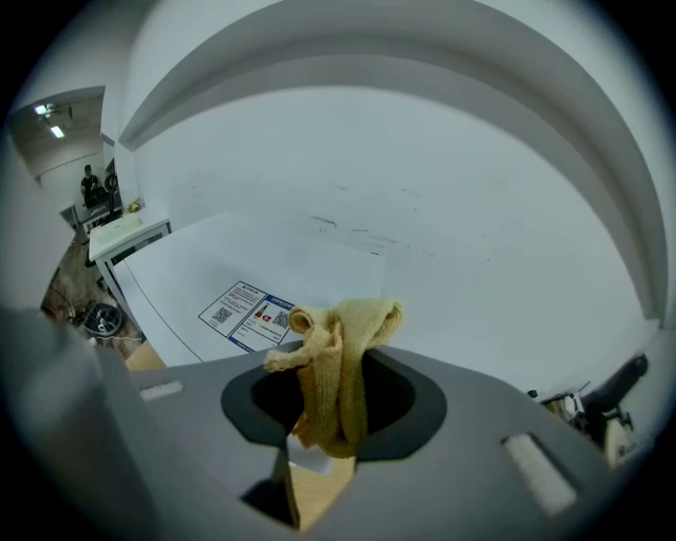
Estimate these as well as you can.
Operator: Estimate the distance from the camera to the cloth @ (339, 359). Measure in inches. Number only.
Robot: 3.1
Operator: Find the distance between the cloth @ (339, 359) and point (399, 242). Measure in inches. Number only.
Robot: 14.4
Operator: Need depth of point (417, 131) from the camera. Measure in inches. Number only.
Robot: 10.1
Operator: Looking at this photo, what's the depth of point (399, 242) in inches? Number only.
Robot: 15.4
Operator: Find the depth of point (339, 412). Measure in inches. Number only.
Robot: 3.0
